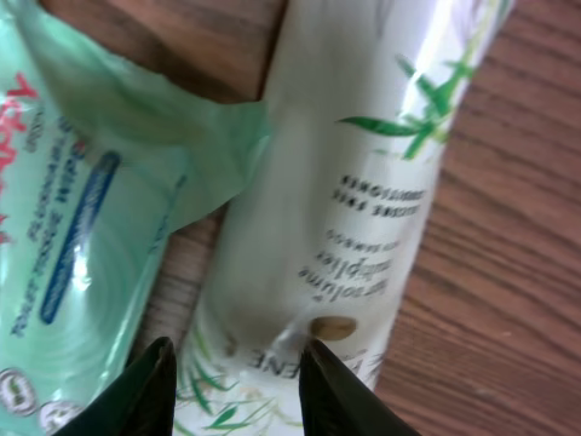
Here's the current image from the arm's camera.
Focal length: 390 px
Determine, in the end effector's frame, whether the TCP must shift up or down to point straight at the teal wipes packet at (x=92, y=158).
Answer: Up
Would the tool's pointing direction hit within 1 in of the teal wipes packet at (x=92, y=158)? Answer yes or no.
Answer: No
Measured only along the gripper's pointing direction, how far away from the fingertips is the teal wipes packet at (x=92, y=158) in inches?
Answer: 1.4 in
